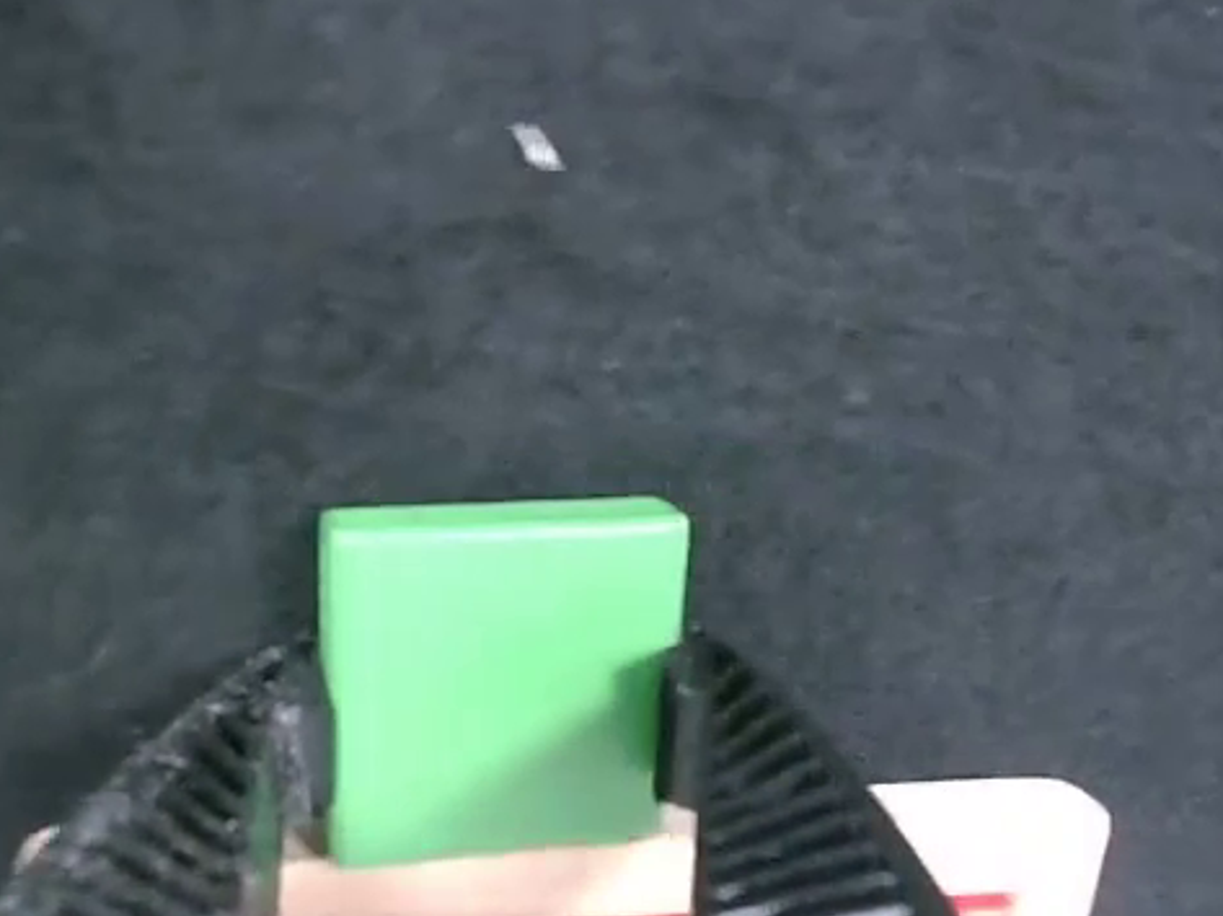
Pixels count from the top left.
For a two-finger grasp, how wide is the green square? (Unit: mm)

34 mm

